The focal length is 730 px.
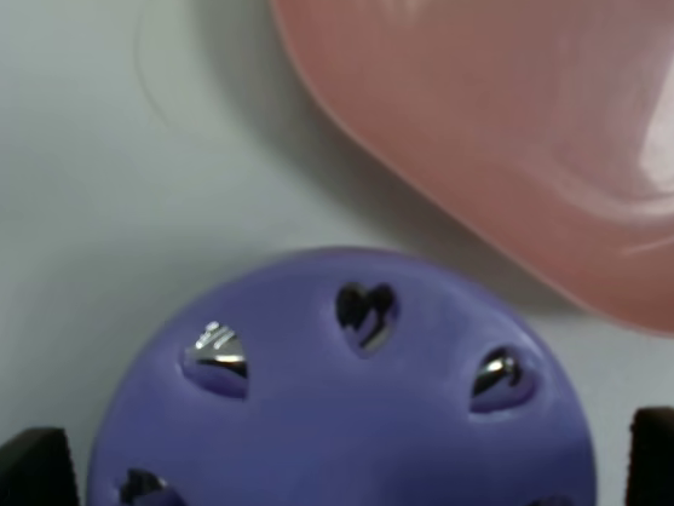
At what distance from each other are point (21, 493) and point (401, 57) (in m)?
0.104

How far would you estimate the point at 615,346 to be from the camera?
156mm

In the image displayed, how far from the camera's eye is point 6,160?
0.465ft

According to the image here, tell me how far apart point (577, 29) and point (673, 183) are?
3.8cm

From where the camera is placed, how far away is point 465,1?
0.149 meters

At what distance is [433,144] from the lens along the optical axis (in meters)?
0.149

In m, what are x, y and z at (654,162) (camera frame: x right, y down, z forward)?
(0.066, -0.019, 0.155)

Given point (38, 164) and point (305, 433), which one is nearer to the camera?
point (305, 433)

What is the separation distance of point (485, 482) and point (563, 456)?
12 millimetres

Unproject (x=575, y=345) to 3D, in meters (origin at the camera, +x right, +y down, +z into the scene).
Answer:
(0.050, 0.019, 0.155)

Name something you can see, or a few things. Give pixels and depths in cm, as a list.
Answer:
- lid (344, 486): 10.0 cm

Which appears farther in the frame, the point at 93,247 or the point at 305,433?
the point at 93,247

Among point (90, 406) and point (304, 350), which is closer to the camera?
point (304, 350)

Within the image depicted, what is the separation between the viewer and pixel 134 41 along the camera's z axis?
0.142m

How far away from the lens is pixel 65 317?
144 mm

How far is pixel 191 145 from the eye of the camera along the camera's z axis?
0.471ft

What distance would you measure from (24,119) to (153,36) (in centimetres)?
2.9

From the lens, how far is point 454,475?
101 millimetres
